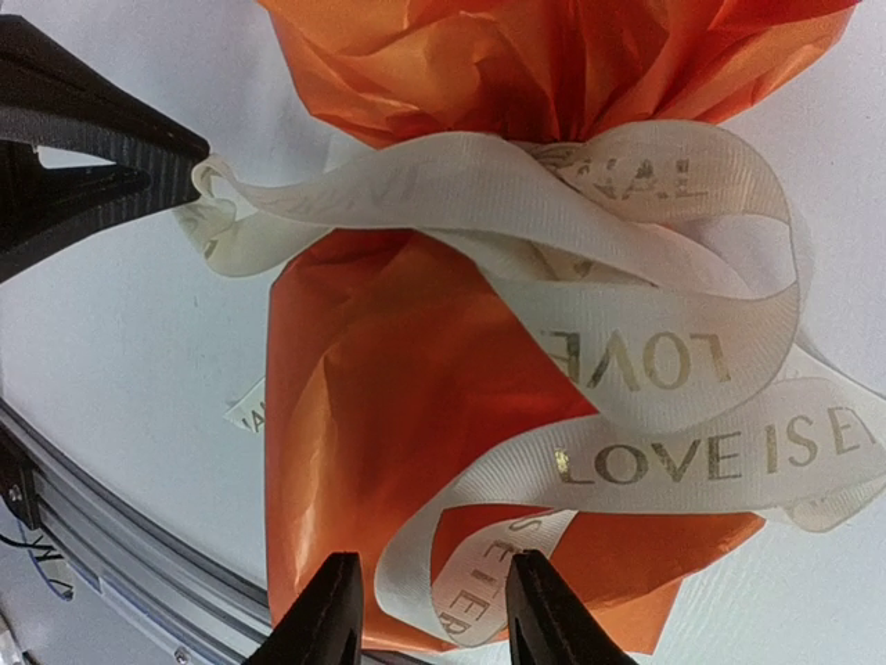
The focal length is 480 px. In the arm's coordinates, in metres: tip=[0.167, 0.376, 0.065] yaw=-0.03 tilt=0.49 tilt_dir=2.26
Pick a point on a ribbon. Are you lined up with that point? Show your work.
Ribbon: pixel (608, 234)
Going straight down, the gripper lands at: (446, 566)
Gap right in the picture ~ 0.030 m
Gap up in the picture ~ 0.069 m
Picture right, in the arm's axes = (cos(yaw), sin(yaw)) = (cos(-0.03), sin(-0.03)) = (1.000, -0.030)
Picture up, in the arm's axes = (-sin(yaw), cos(yaw)) = (0.030, 1.000)
Move = gap right * picture right + gap up * picture up = 0.030 * (1.000, -0.030) + 0.069 * (0.030, 1.000) = (0.032, 0.068) m
Target = tip + move = (0.167, 0.376) + (0.032, 0.068) = (0.199, 0.444) m
Distance to move = sqrt(0.032**2 + 0.068**2) = 0.075 m
Lined up (within 0.02 m)? 0.075 >= 0.02, so no
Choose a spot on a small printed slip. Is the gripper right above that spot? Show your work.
Small printed slip: pixel (249, 408)
Going straight down, the gripper lands at: (446, 566)
Gap right in the picture ~ -0.110 m
Gap up in the picture ~ 0.010 m
Picture right, in the arm's axes = (cos(yaw), sin(yaw)) = (cos(-0.03), sin(-0.03)) = (1.000, -0.030)
Picture up, in the arm's axes = (-sin(yaw), cos(yaw)) = (0.030, 1.000)
Move = gap right * picture right + gap up * picture up = -0.110 * (1.000, -0.030) + 0.010 * (0.030, 1.000) = (-0.110, 0.013) m
Target = tip + move = (0.167, 0.376) + (-0.110, 0.013) = (0.057, 0.389) m
Distance to move = sqrt((-0.110)**2 + 0.013**2) = 0.111 m
Lined up (within 0.02 m)? 0.111 >= 0.02, so no
